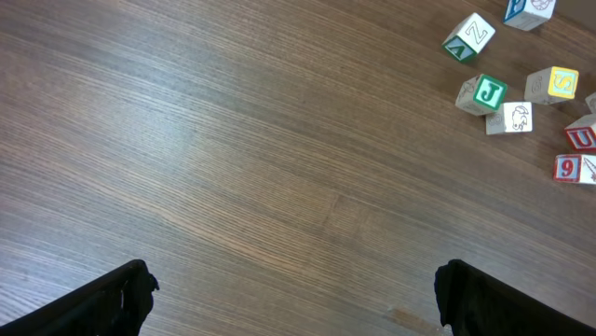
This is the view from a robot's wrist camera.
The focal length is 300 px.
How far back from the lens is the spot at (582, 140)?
332 millimetres
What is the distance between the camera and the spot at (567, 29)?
346 millimetres
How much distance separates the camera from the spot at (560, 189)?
346 millimetres
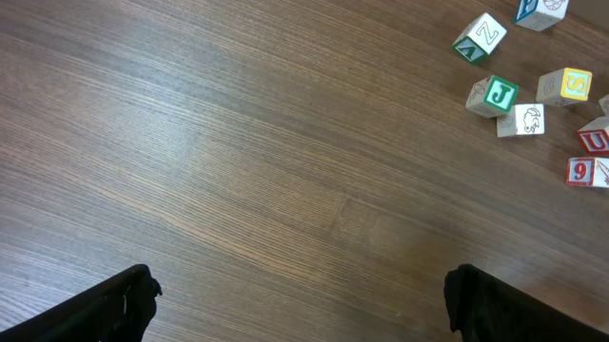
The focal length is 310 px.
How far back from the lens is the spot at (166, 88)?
311 millimetres
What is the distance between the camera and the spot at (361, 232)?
327 millimetres
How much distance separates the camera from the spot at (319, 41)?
323 millimetres
